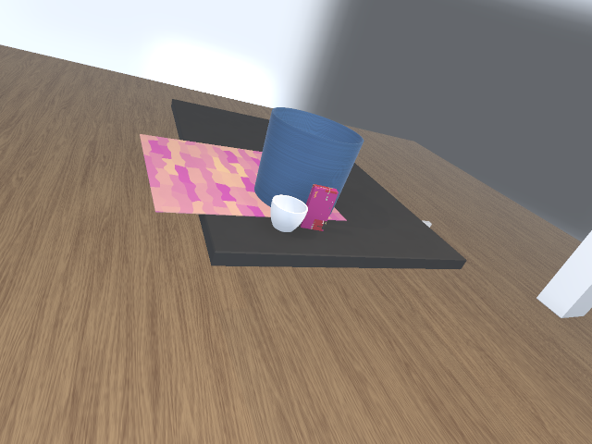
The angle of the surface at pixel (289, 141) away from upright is 2 deg.
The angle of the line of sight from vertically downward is 63 deg.
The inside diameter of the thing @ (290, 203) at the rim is 60 millimetres.
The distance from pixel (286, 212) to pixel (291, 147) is 122 millimetres.
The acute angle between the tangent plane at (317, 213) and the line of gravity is 0 deg.
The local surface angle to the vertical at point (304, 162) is 2 deg.
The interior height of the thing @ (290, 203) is 43 millimetres.
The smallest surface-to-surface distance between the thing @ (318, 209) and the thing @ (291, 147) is 16 millimetres.
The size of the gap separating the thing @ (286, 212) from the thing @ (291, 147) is 15 millimetres.
